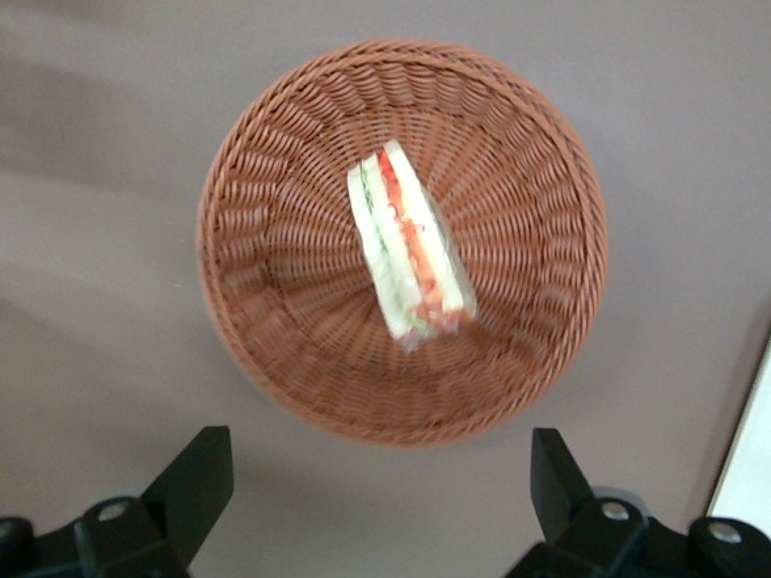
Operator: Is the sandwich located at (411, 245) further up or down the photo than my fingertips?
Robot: Up.
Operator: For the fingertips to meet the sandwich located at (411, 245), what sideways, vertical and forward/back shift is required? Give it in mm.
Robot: Right 6 millimetres / up 44 millimetres / forward 155 millimetres.
